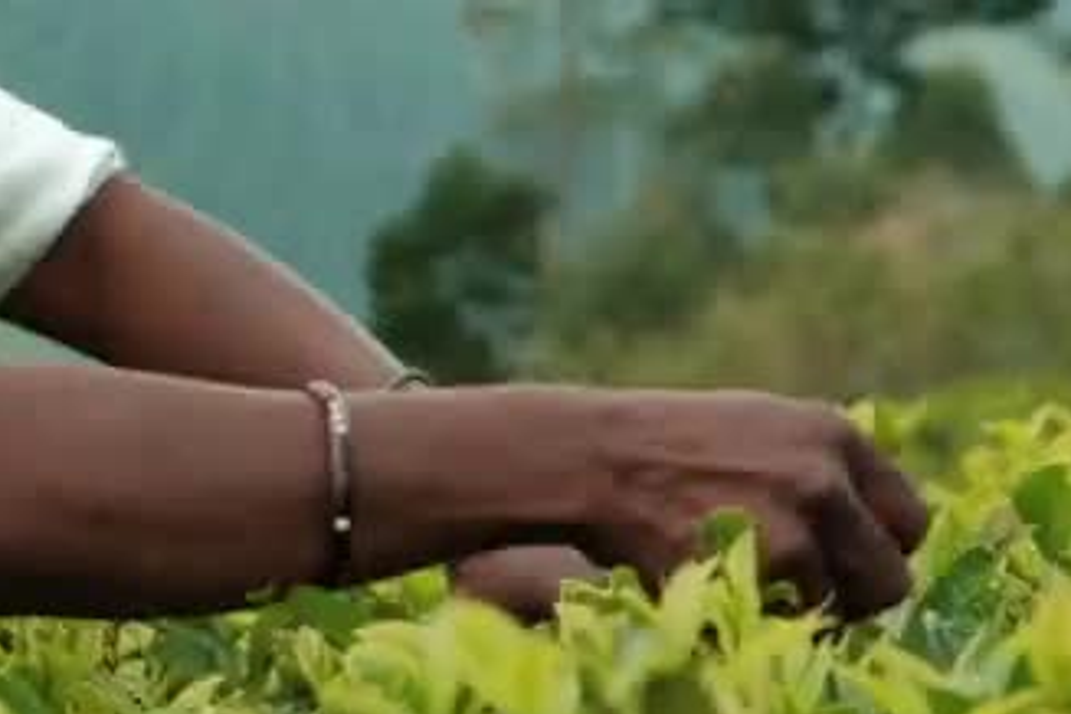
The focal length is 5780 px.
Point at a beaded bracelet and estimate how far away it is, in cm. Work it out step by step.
Location: (338, 476)
Edges: (332, 384), (342, 584)
Size in the image = √((342 - 332)² + (584 - 384)²) = 200 px
Physical size ≈ 6.9 cm
Depth = focal length × physical size / size in the image = 5780 × 6.9 / 200 = 199.4 cm
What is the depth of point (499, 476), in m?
2.01
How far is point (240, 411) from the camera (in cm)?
197.4
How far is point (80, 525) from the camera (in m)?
1.95
